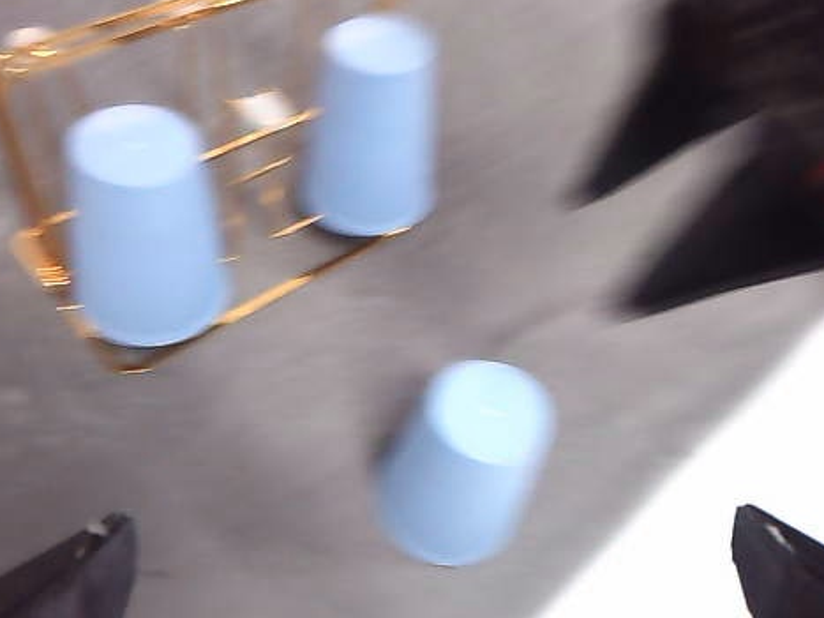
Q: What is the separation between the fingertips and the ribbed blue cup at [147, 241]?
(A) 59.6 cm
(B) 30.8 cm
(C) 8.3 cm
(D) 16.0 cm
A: B
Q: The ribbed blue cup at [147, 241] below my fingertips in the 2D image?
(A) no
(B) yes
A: A
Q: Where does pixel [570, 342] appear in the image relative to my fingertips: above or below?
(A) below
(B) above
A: B
